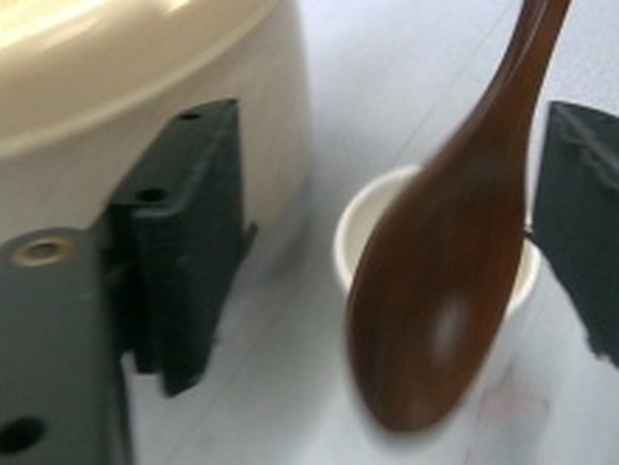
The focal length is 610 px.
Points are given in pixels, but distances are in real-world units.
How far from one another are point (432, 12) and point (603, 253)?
0.998 feet

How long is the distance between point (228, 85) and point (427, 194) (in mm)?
91

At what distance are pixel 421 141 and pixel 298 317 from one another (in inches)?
4.37

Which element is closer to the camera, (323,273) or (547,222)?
(547,222)

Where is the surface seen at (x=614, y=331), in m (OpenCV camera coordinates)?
(0.045, 0.015, 0.087)

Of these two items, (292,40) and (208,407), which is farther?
(208,407)

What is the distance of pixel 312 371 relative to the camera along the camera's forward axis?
0.243 meters

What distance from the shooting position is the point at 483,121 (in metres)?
0.110

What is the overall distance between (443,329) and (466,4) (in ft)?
0.948

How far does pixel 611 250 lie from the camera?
0.285 ft

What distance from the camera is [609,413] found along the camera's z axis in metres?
0.216

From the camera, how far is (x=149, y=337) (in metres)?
0.089

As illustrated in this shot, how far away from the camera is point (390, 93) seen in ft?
1.063

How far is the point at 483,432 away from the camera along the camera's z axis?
0.219m

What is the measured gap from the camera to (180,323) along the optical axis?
0.287 feet

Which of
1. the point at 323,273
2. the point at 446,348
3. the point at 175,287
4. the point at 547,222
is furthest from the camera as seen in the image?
the point at 323,273

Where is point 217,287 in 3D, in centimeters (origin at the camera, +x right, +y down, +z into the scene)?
(-1.4, 0.8, 9.7)

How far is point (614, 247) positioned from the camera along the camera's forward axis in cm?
8.6

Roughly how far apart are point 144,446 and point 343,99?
194 millimetres

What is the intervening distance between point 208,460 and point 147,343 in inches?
6.19

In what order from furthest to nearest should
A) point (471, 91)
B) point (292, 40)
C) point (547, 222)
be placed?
point (471, 91), point (292, 40), point (547, 222)

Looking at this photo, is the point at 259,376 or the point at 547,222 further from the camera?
the point at 259,376

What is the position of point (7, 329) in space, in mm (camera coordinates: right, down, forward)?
(-32, 10, 68)
